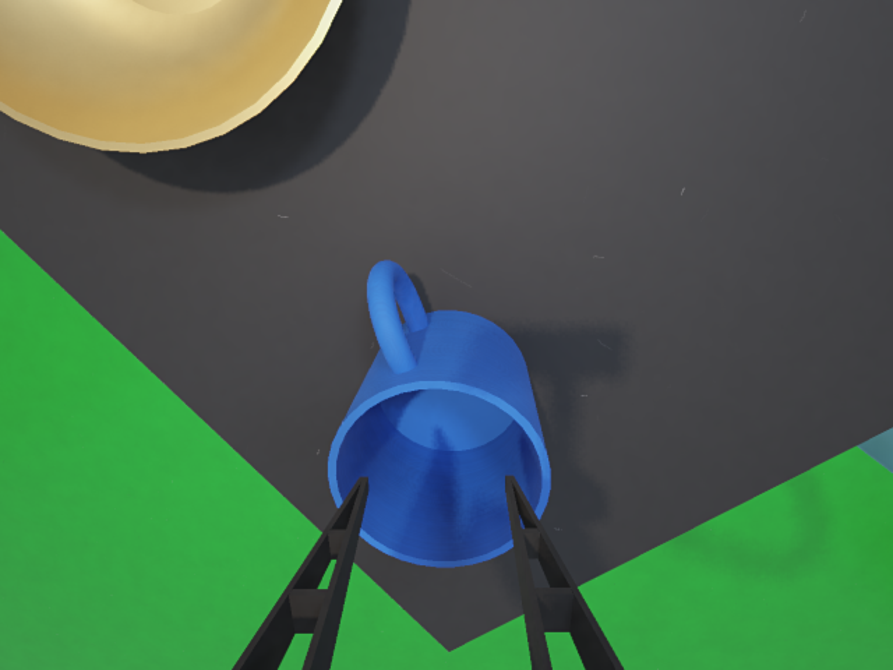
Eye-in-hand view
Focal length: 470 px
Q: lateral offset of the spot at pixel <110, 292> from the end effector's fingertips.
About 6.7 inches left.
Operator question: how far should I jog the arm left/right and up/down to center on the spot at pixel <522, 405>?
1.2 inches right and 0.4 inches up, roughly.
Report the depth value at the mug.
Approximately 10.0 inches.
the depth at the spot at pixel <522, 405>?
The spot at pixel <522, 405> sits about 6.7 inches away.
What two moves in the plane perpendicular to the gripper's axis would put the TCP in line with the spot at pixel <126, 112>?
4.8 inches left and 4.3 inches up, roughly.
